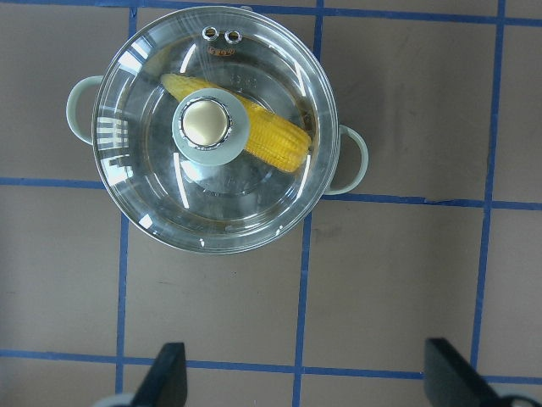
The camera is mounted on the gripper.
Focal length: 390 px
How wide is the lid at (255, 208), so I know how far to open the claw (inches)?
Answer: approx. 9.7 in
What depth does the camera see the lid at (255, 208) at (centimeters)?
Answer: approx. 44.1 cm
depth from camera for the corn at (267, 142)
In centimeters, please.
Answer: approx. 42.0 cm
